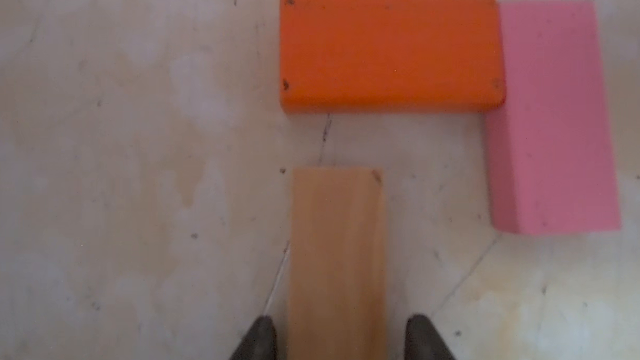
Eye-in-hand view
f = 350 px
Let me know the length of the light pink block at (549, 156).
59 millimeters
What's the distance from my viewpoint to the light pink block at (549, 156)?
94 millimeters
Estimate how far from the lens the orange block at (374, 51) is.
94 millimeters
